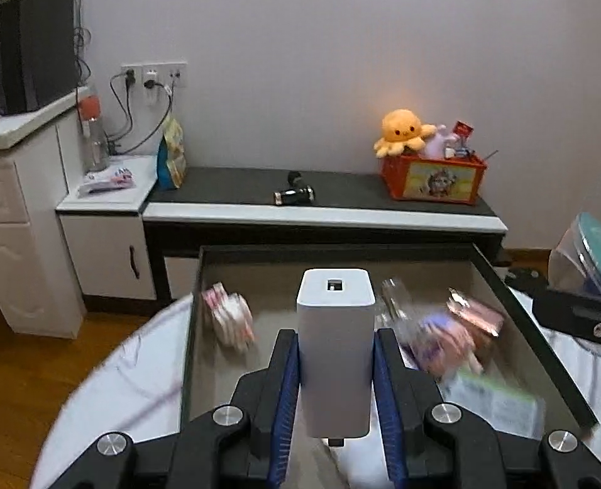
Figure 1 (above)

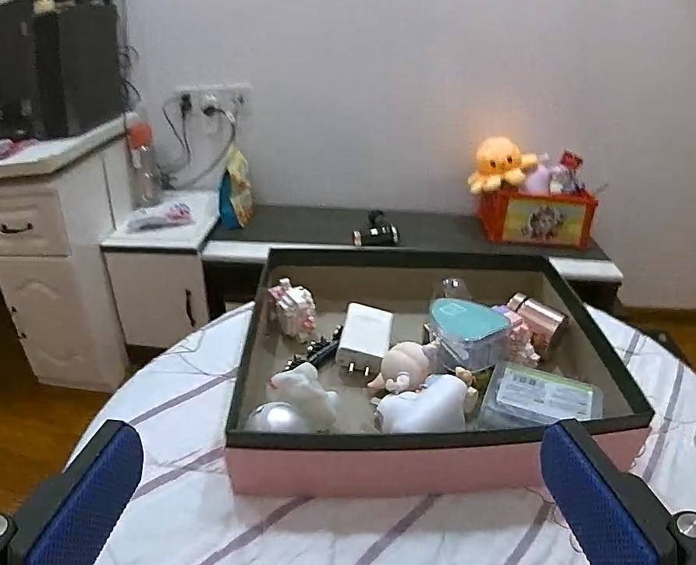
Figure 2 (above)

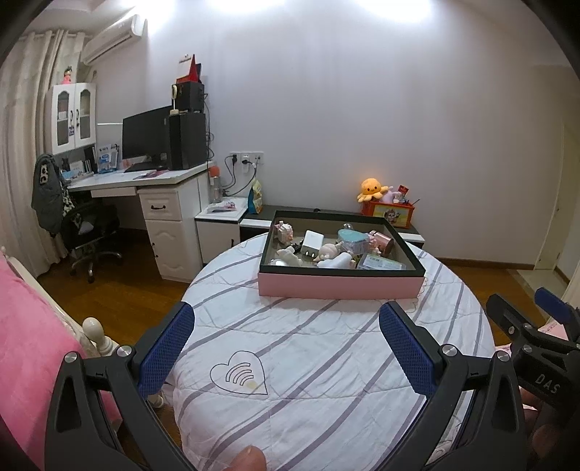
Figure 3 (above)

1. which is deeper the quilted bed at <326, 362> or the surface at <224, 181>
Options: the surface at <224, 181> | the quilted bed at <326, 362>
the surface at <224, 181>
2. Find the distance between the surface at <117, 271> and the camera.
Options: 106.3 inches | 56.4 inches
56.4 inches
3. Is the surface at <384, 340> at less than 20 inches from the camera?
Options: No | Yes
Yes
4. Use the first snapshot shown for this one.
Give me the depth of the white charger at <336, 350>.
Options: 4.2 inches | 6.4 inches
4.2 inches
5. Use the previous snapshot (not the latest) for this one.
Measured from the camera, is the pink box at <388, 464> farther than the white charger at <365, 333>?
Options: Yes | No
No
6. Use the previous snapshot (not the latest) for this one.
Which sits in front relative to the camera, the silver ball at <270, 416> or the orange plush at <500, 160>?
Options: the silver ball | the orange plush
the silver ball
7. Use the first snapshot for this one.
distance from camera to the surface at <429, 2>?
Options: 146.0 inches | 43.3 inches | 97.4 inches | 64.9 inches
43.3 inches
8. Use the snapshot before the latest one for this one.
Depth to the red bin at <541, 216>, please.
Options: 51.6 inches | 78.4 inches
51.6 inches
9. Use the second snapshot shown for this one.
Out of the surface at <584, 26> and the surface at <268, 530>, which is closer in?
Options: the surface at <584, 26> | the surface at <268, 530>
the surface at <268, 530>
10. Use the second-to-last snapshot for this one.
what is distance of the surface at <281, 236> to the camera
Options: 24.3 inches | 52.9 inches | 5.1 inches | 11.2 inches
52.9 inches
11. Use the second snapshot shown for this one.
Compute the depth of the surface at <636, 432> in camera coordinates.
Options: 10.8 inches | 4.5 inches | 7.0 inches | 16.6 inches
10.8 inches
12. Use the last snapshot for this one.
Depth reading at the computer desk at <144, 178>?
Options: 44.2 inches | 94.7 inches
44.2 inches
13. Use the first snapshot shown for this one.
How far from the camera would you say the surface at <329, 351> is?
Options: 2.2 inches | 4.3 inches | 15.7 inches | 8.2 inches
4.3 inches
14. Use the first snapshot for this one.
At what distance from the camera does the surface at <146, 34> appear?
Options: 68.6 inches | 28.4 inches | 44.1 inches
44.1 inches
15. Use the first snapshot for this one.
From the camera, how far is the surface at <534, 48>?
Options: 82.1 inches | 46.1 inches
46.1 inches
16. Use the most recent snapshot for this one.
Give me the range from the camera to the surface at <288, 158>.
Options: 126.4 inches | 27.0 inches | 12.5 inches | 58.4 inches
58.4 inches
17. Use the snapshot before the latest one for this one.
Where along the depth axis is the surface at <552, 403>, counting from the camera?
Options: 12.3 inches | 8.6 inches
12.3 inches
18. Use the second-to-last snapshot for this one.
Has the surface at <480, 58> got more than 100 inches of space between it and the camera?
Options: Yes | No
No
